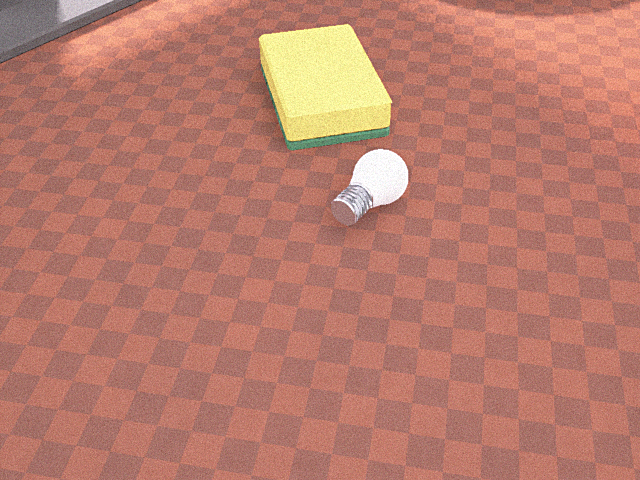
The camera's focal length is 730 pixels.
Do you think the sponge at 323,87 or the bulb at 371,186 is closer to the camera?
The nearer one is the bulb.

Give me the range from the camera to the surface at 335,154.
The depth is 17.2 inches.

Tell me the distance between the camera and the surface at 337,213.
15.0 inches.

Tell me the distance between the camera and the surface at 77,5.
Estimated at 22.1 inches.

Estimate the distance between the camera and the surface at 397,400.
About 12.3 inches from the camera.

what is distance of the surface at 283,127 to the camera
Close to 17.4 inches.

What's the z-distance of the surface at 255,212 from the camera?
About 15.8 inches from the camera.

